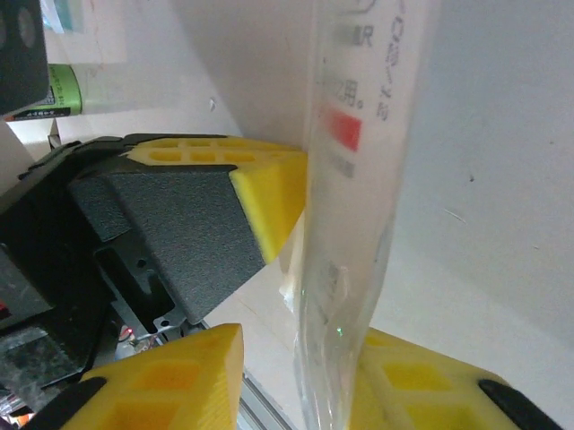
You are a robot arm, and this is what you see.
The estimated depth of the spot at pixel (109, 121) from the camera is 298 mm.
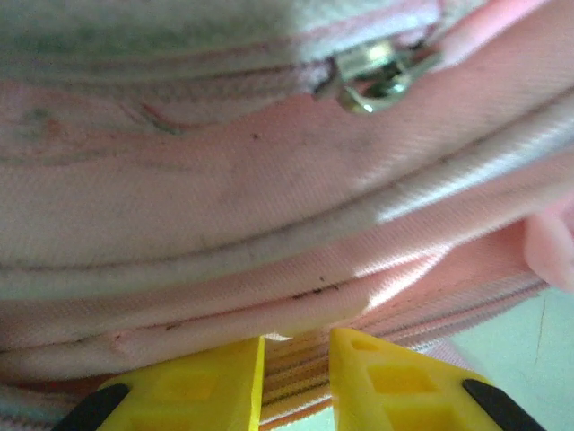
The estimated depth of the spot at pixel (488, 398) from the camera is 58 mm.
